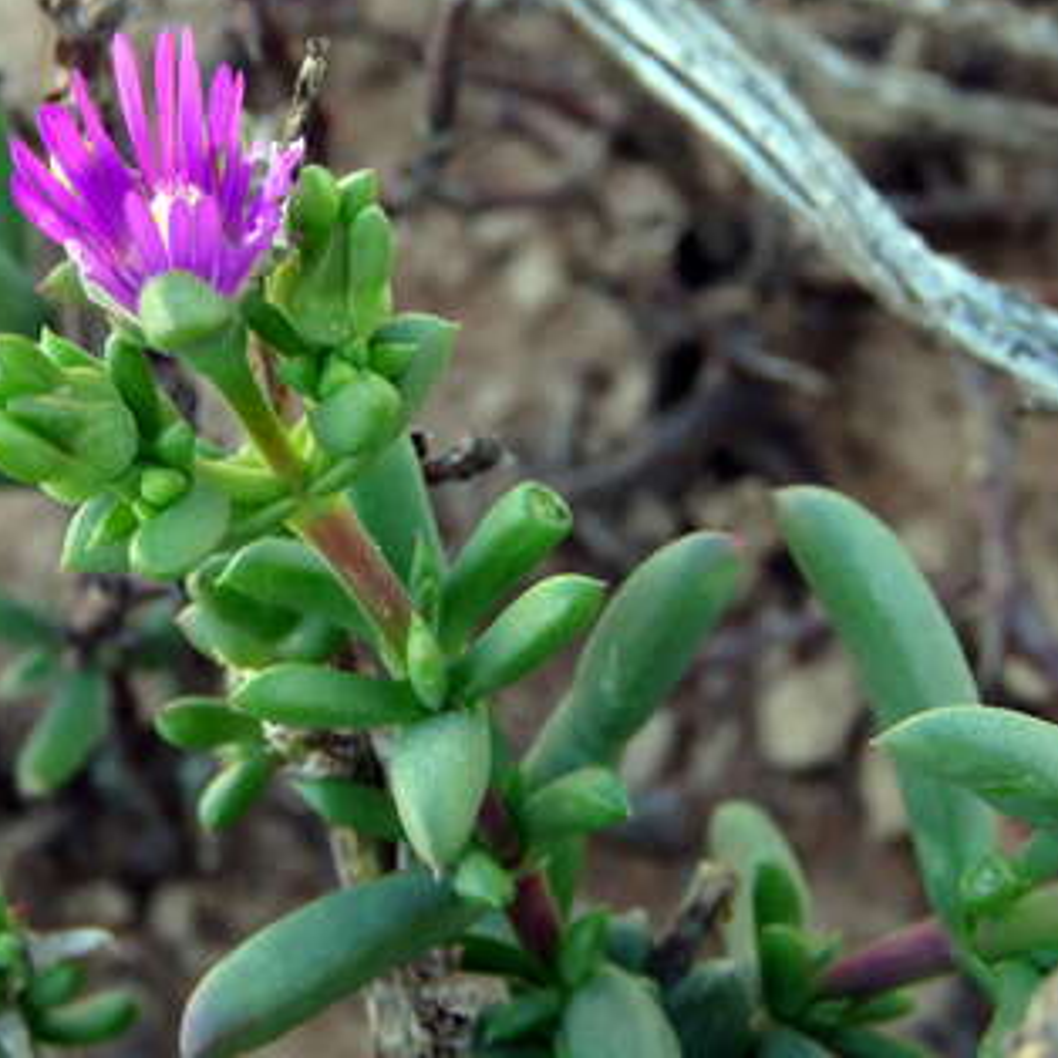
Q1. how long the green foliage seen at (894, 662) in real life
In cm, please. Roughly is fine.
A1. 3 cm

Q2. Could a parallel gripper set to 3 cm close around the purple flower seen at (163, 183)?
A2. yes

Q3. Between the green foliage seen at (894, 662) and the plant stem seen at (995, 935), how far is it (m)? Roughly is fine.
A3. 0.02 m

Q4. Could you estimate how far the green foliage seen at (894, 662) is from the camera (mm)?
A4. 196 mm

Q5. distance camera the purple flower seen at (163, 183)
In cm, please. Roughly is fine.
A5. 17 cm

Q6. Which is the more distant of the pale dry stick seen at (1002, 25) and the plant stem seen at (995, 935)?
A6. the pale dry stick

